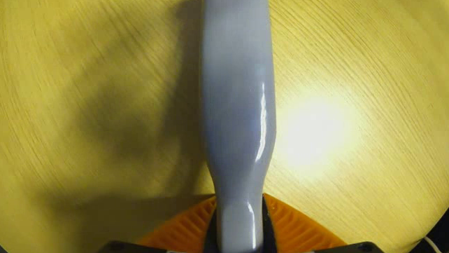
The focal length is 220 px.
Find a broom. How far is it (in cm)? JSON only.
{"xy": [236, 92], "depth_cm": 9.5}
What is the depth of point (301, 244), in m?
0.075
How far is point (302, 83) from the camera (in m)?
0.151
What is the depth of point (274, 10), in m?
0.156
